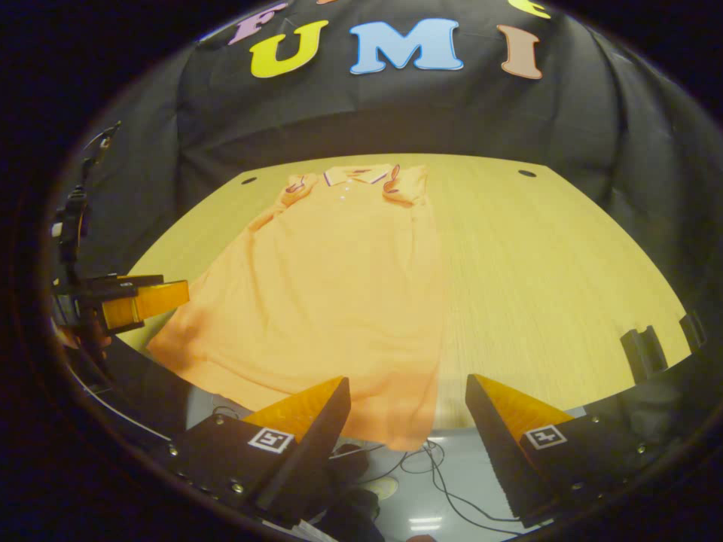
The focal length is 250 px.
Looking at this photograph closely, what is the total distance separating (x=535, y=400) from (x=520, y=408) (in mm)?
13

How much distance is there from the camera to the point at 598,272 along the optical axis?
20.6 centimetres

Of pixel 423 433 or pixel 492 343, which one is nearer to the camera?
pixel 423 433

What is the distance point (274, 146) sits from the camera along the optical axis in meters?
0.727

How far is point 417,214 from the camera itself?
0.357 metres

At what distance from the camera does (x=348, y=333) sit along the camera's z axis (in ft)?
0.693

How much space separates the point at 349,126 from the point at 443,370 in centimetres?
78.0

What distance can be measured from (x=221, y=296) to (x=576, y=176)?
99.5 cm

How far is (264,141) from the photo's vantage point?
0.714 meters

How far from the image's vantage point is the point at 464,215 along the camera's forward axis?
34.3cm

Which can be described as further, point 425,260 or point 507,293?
point 425,260

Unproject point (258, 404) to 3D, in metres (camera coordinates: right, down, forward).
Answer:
(-0.095, 0.126, 0.163)

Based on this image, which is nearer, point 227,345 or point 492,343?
point 492,343

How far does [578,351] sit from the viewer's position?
14.3 centimetres

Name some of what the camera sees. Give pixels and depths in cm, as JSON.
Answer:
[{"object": "table", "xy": [548, 278], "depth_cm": 21.9}]

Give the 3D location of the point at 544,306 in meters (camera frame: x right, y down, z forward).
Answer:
(0.186, 0.042, 0.192)

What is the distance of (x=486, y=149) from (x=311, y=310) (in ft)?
2.427

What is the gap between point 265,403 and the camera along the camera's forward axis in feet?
0.539
